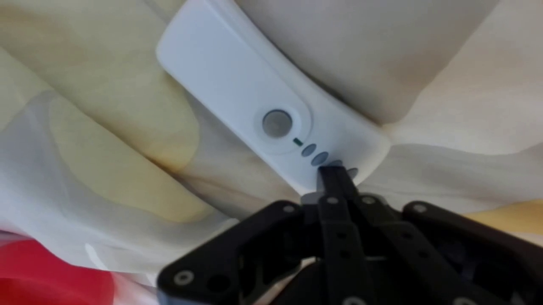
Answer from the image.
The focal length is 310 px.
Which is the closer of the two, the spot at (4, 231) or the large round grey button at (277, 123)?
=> large round grey button at (277, 123)
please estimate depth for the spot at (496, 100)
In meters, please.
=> 0.152
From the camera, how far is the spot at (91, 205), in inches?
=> 6.1
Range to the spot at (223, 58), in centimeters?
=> 14.5
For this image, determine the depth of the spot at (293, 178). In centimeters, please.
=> 17.6
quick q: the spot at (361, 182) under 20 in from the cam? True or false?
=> true
